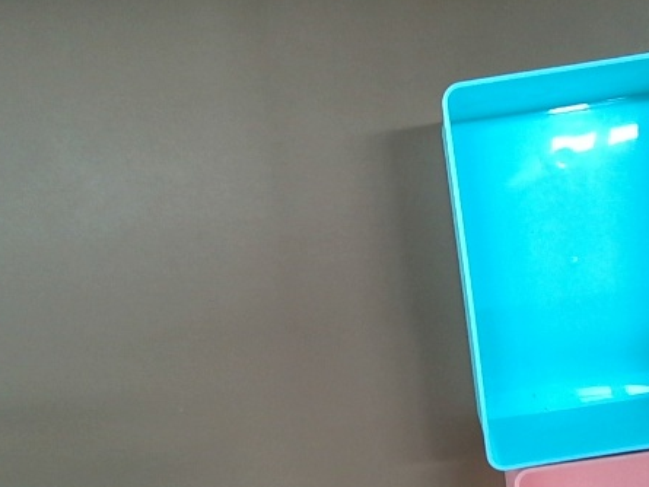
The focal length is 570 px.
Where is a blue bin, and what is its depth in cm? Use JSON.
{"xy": [603, 177], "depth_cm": 54.3}
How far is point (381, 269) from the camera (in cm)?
55.8
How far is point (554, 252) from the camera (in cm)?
55.5
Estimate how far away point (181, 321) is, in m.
0.568
